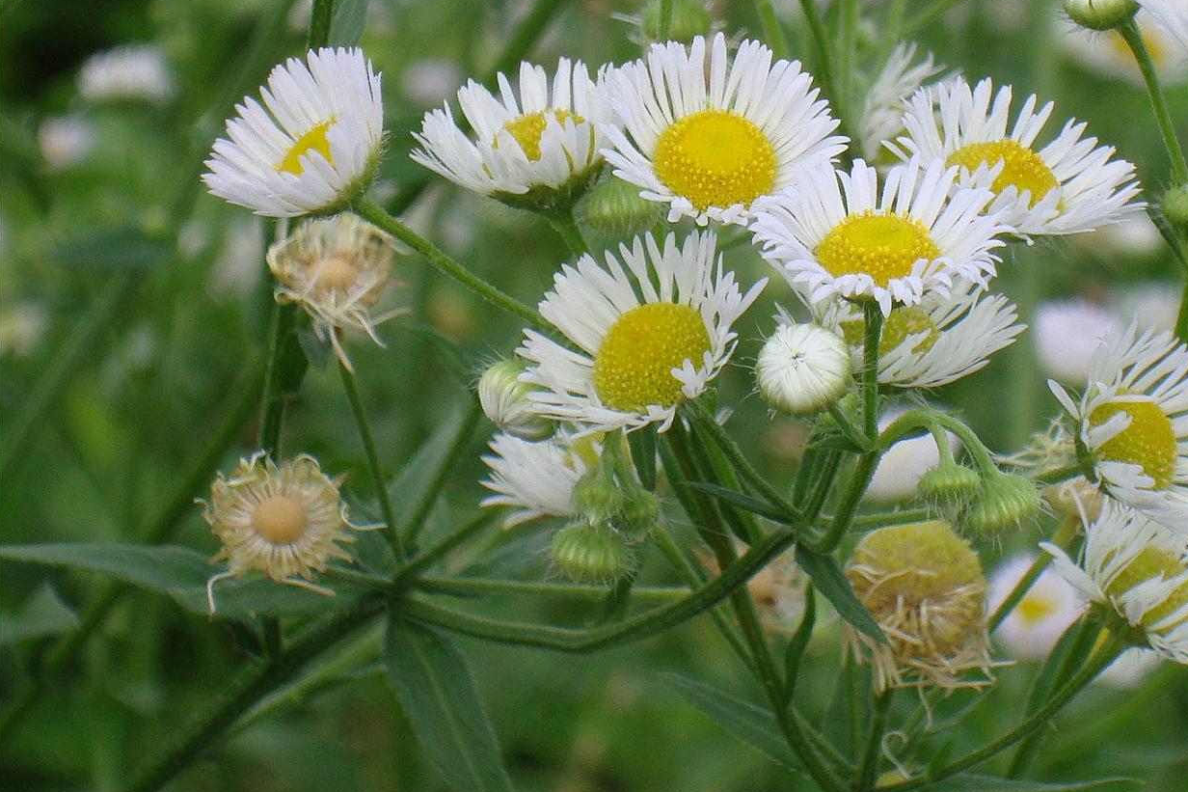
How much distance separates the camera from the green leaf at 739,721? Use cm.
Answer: 18.6
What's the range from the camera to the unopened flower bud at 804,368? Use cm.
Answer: 15.9
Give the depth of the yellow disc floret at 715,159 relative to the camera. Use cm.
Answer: 17.1
